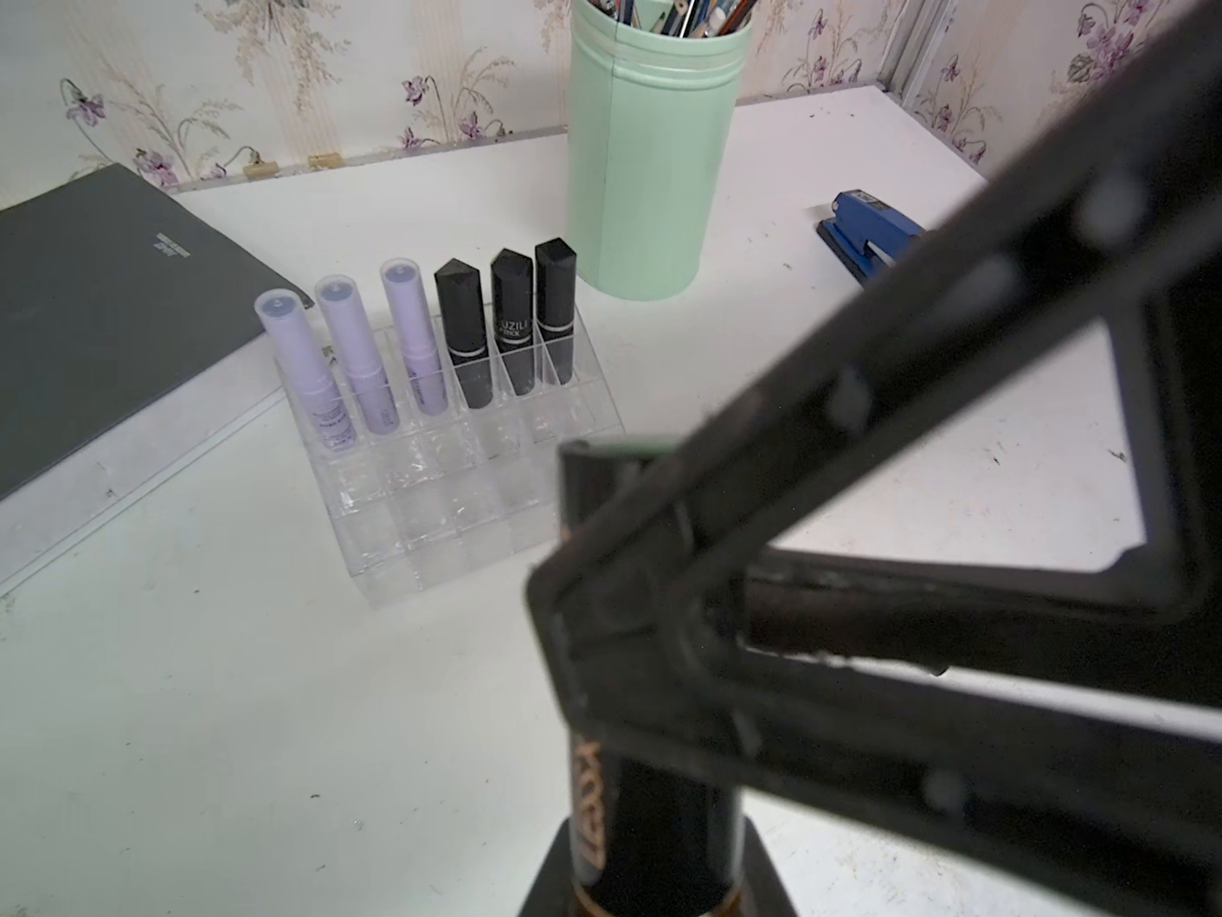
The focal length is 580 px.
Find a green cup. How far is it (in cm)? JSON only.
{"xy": [651, 88], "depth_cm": 31.6}
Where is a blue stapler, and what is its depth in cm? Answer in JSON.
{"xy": [871, 232], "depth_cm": 46.9}
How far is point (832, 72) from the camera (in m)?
0.691
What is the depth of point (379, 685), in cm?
27.2
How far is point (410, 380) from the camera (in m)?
0.292
